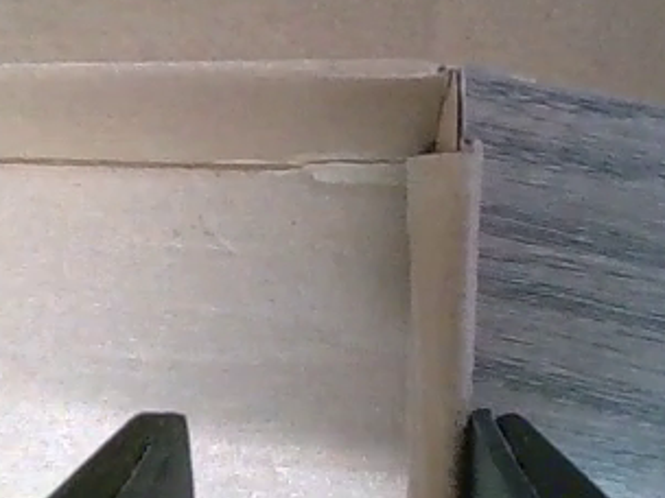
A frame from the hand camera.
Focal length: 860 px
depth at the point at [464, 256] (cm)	14.0
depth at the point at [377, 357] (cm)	14.7
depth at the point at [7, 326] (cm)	15.2
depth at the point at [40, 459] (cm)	15.4
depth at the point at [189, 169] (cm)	14.8
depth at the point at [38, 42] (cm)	15.0
